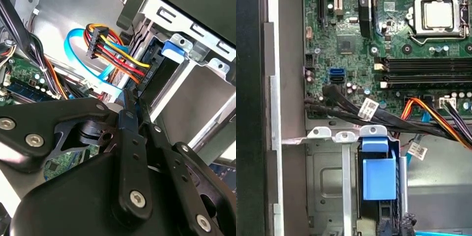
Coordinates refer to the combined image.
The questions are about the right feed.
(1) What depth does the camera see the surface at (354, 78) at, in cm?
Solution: Looking through the camera, the surface at (354, 78) is about 31.0cm away.
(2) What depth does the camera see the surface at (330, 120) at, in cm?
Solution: Looking through the camera, the surface at (330, 120) is about 31.8cm away.
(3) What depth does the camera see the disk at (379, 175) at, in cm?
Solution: Looking through the camera, the disk at (379, 175) is about 16.6cm away.
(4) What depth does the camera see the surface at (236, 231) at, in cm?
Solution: Looking through the camera, the surface at (236, 231) is about 15.2cm away.
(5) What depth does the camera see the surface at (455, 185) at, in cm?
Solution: Looking through the camera, the surface at (455, 185) is about 31.4cm away.
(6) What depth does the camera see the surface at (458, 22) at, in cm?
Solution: Looking through the camera, the surface at (458, 22) is about 30.1cm away.
